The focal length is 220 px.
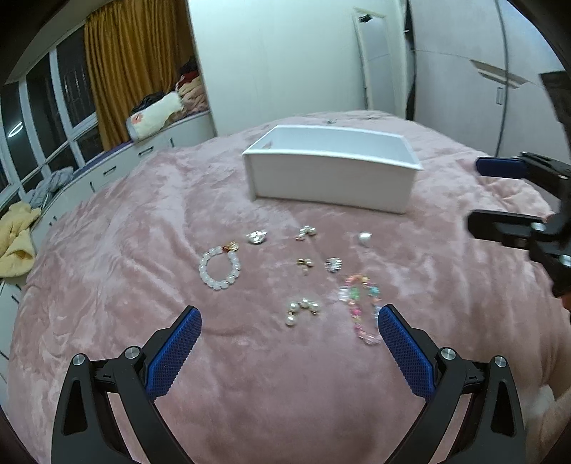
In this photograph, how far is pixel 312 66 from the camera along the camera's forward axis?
112.7 centimetres

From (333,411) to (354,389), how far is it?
30 mm

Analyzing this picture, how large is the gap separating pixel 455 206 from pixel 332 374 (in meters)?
0.376

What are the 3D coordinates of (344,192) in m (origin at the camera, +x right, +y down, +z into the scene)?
(0.096, -0.090, 0.355)

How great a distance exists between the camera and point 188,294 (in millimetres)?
260

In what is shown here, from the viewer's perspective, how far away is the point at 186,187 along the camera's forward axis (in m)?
0.464

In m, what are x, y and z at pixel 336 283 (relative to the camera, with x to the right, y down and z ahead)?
(0.059, 0.045, 0.260)

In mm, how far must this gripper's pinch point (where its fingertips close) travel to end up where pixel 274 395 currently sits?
115

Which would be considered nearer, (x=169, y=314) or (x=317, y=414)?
(x=317, y=414)

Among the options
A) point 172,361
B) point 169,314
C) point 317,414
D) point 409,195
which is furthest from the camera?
point 409,195

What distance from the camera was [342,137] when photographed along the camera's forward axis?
42.8 centimetres

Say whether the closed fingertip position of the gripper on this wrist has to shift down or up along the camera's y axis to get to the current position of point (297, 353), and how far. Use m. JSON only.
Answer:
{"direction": "down", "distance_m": 0.072}

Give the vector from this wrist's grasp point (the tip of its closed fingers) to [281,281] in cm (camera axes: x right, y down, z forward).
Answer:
(-0.7, 0.7, 13.1)

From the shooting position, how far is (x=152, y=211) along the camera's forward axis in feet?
1.164

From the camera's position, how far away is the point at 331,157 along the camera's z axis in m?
0.308

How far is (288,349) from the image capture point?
20.3cm

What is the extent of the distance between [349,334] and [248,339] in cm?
10.6

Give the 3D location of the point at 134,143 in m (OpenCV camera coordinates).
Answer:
(-1.138, -0.764, 1.207)

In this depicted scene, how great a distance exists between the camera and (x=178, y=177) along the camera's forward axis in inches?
19.76

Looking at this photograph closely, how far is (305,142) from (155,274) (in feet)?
1.334

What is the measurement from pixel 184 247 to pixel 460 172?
0.631 m

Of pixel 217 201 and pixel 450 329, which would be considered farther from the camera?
pixel 217 201

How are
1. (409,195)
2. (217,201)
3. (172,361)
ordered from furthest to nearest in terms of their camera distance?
(217,201), (409,195), (172,361)

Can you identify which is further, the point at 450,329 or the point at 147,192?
the point at 147,192

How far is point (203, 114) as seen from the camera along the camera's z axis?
51.15 inches

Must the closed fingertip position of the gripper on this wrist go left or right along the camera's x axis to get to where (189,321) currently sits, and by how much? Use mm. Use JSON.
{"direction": "left", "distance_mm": 48}

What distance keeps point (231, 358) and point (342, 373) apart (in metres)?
0.113
